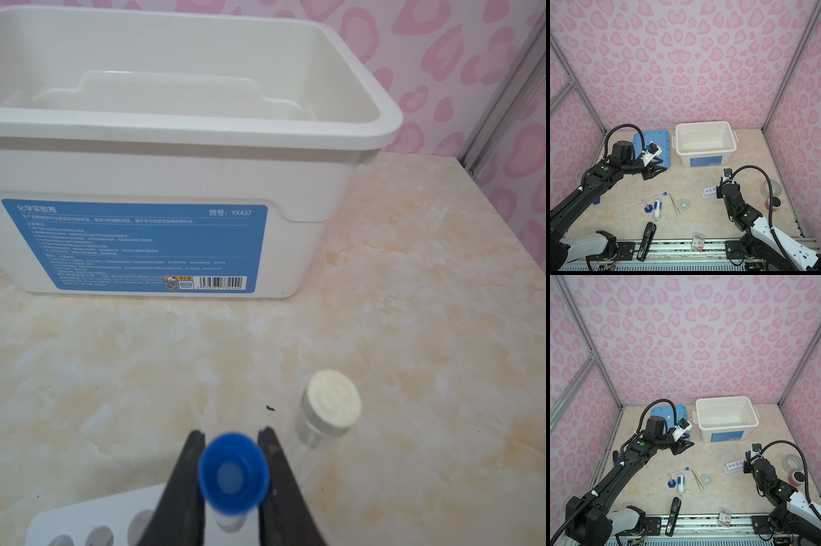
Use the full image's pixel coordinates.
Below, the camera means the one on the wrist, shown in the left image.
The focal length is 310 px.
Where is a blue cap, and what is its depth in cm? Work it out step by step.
Position in the image: (234, 474)
Opposite edges: (198, 474), (268, 474)
Apparent size = 268 - 198 = 70 px
Real size ≈ 1.6 cm
Depth = focal length × real size / apparent size = 310 × 1.6 / 70 = 7.1 cm
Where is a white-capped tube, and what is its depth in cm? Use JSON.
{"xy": [330, 404], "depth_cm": 8.2}
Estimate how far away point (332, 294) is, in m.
0.316
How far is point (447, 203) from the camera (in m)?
0.424
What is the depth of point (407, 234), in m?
0.380
